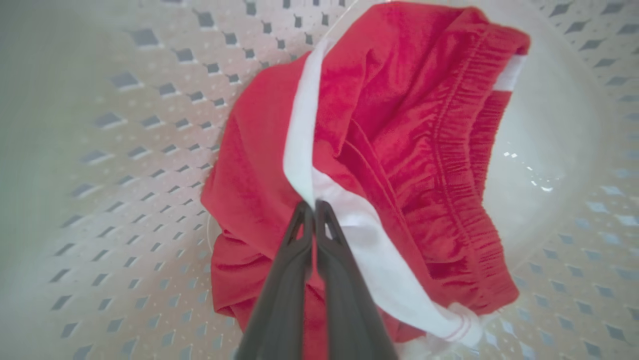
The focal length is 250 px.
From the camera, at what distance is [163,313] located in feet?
0.47

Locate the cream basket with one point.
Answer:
(125, 150)

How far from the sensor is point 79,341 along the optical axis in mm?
95

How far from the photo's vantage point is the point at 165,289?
14.5 cm

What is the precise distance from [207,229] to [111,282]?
0.06m

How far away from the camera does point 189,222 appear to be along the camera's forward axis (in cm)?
14.3

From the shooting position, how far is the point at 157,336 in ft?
0.45

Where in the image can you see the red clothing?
(399, 124)

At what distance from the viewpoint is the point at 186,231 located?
145mm

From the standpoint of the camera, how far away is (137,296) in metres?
0.13

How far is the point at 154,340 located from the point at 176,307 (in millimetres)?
21

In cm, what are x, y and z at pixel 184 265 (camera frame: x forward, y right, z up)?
(15.4, -8.6, -5.8)

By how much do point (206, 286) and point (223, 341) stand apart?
39mm

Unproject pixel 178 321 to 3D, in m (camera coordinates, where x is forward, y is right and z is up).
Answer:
(0.150, -0.089, -0.093)

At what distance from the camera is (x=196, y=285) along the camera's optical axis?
0.16 m
